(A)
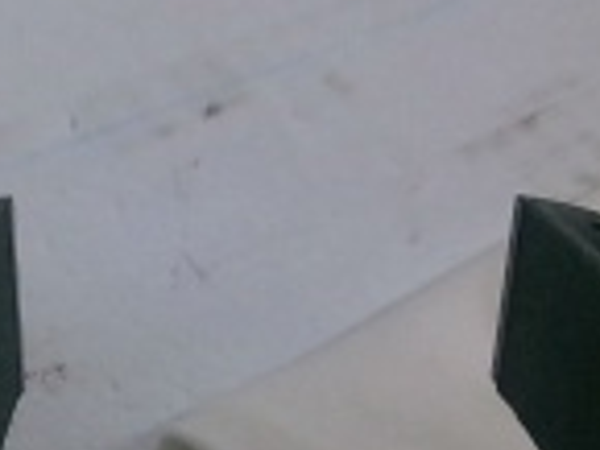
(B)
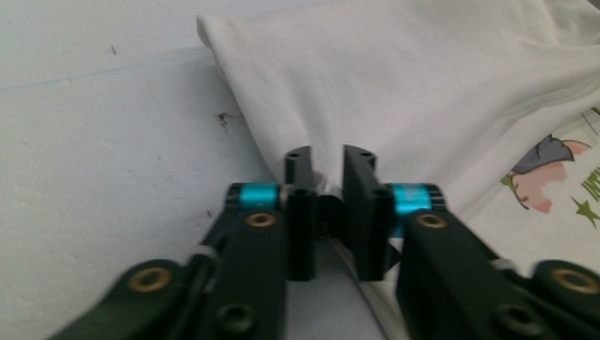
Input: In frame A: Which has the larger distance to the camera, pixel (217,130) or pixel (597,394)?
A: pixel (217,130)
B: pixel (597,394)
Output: A
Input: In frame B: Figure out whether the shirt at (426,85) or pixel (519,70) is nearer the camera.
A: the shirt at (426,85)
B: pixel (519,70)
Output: A
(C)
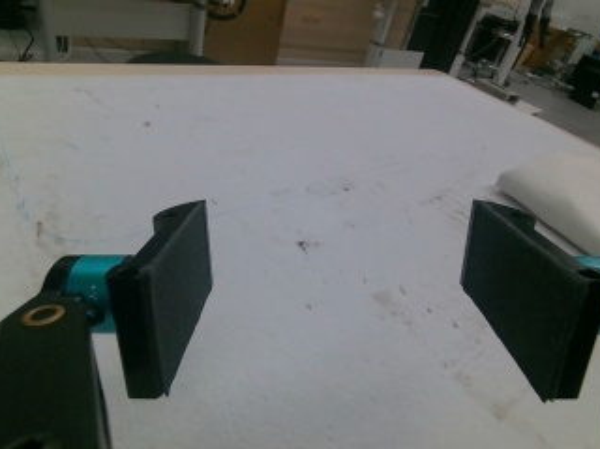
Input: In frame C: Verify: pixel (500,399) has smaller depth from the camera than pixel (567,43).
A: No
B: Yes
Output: B
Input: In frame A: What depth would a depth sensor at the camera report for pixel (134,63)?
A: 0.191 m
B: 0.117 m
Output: A
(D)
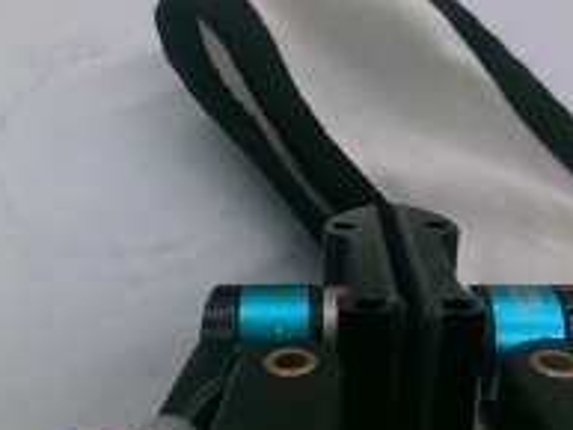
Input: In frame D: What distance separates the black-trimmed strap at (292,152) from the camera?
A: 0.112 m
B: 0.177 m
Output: A
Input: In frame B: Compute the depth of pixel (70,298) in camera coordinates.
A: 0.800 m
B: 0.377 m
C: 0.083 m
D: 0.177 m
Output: C
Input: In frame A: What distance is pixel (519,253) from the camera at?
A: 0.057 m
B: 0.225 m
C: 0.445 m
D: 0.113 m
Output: D
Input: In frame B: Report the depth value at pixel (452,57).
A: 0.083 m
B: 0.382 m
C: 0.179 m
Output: C
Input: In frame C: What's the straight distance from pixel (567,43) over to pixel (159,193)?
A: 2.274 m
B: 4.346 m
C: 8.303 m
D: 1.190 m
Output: B
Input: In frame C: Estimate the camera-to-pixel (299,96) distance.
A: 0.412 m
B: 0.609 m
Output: A
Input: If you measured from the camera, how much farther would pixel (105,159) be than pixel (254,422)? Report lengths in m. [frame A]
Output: 0.026 m
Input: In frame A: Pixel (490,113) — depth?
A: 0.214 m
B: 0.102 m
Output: A
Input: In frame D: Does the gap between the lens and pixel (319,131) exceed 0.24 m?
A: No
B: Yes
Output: A
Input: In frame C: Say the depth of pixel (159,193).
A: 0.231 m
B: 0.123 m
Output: A
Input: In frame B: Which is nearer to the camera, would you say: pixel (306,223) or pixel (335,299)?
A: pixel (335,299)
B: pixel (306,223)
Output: B
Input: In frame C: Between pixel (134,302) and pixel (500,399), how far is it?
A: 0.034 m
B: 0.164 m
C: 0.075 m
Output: B
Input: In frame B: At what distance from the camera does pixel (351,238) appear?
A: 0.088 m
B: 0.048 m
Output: A
